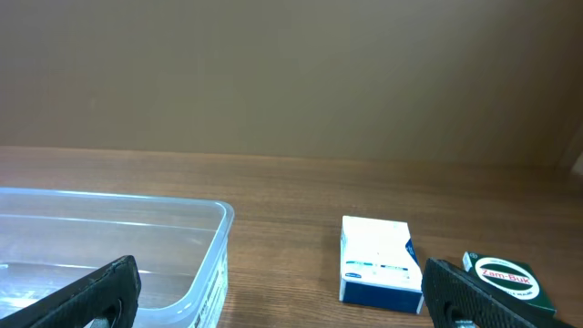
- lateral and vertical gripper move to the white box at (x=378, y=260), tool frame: 3.6 inches to the right, 5.8 inches down
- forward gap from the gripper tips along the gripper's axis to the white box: 6.5 inches
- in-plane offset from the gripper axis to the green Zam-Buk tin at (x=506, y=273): 9.0 inches to the right, 6.4 inches down
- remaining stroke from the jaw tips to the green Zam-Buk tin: 6.4 inches
